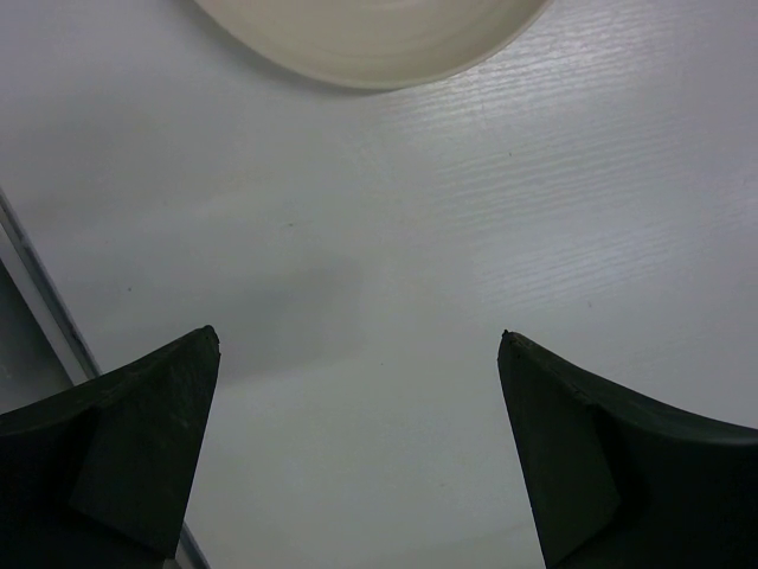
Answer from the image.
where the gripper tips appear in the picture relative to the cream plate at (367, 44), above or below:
below
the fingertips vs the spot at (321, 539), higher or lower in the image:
higher
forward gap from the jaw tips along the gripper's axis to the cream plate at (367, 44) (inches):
5
